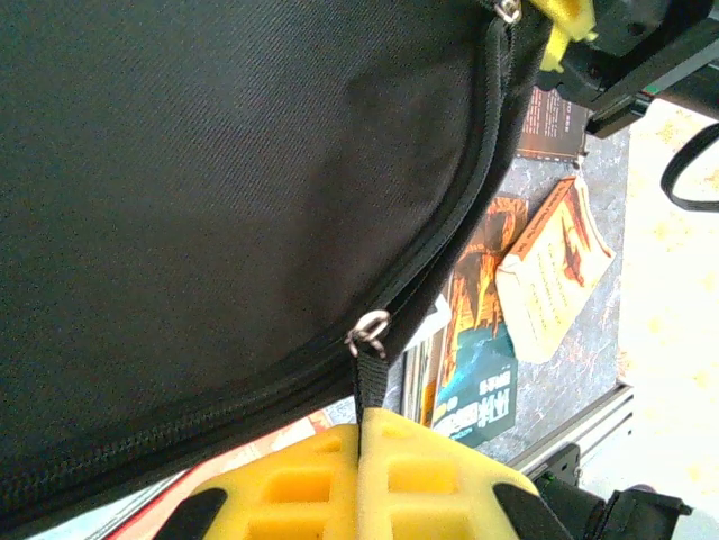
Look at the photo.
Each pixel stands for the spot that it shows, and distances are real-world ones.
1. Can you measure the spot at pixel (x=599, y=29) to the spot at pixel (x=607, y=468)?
708mm
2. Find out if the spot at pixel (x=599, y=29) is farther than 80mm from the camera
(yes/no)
yes
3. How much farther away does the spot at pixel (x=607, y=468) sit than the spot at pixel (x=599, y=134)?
459mm
